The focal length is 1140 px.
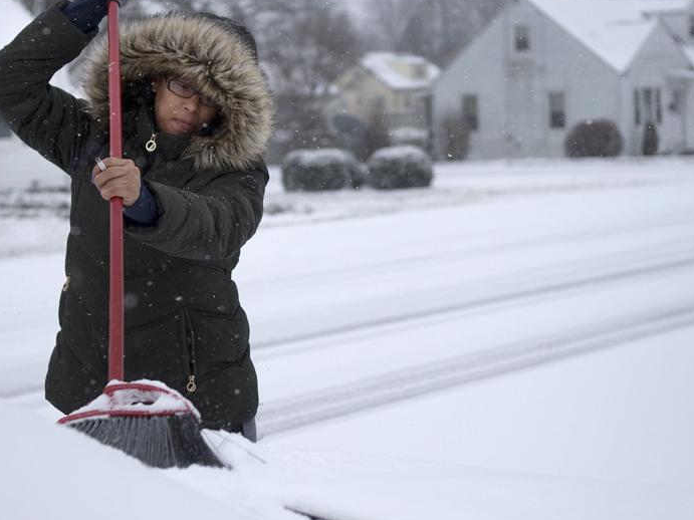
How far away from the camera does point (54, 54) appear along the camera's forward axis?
307 cm

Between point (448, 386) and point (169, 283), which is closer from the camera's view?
point (169, 283)

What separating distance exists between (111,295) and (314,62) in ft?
96.5

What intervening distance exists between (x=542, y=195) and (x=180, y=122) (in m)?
19.1

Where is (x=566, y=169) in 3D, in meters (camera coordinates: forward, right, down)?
(31.75, 6.10, -2.52)

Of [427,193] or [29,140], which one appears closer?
[29,140]

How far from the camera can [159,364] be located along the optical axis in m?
3.08

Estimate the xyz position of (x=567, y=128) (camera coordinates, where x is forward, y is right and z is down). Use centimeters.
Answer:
(3902, 753, -446)

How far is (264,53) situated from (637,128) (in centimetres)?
1658

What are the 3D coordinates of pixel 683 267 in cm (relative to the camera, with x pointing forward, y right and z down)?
(1128, 333, 8)

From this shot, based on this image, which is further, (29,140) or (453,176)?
(453,176)

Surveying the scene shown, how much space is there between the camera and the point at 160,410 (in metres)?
2.14

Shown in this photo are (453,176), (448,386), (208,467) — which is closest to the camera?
(208,467)

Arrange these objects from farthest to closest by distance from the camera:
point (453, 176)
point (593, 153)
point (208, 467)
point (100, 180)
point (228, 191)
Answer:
point (593, 153)
point (453, 176)
point (228, 191)
point (100, 180)
point (208, 467)

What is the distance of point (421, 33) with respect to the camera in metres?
71.9

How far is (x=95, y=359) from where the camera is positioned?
10.2 feet

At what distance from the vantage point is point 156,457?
2055 mm

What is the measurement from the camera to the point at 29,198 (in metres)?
22.6

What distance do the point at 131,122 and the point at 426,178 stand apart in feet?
68.3

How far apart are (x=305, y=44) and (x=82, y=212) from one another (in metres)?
27.9

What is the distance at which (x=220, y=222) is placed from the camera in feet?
9.31

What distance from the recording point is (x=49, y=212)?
63.7ft

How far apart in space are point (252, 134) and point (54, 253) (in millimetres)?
11216
